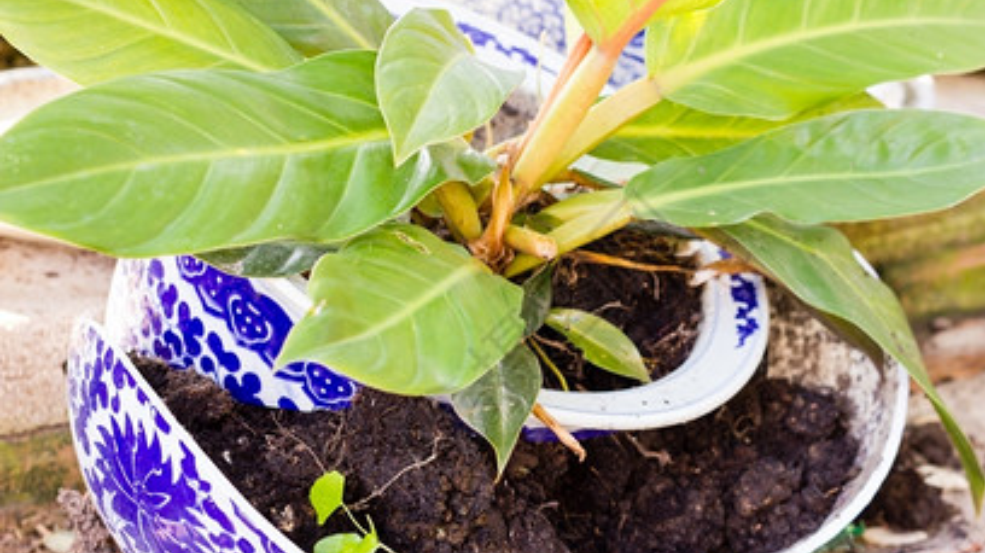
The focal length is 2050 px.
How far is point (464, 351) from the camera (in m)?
0.932
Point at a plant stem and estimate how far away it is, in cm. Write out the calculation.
Location: (561, 119)
Endpoints: (515, 189), (604, 51)
Apparent size = sqrt((604 - 515)**2 + (189 - 51)**2) = 164 px
Physical size ~ 8.2 cm
Depth = focal length * physical size / apparent size = 2050 * 8.2 / 164 = 102.5 cm
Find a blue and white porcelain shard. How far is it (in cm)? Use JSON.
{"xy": [232, 539], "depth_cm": 97.3}
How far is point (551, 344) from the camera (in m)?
1.113
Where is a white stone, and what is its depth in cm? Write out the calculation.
Location: (892, 537)
Endpoints: (860, 537), (925, 539)
Apparent size = sqrt((925 - 860)**2 + (539 - 537)**2) = 65 px
Physical size ~ 4.0 cm
Depth = focal length * physical size / apparent size = 2050 * 4.0 / 65 = 126.2 cm
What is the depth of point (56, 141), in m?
0.883
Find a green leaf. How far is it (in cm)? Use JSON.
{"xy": [834, 170], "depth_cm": 103.1}
